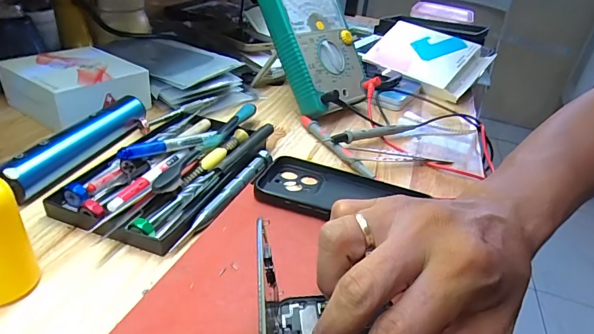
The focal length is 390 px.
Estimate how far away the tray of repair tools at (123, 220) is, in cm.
33.1
